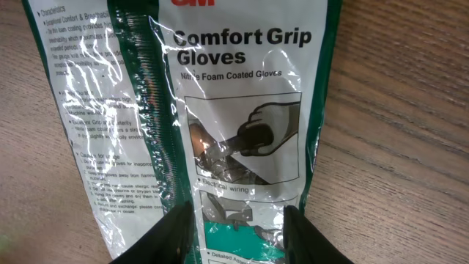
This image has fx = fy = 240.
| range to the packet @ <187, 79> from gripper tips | 58 mm. |
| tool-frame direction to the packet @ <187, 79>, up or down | Up. |
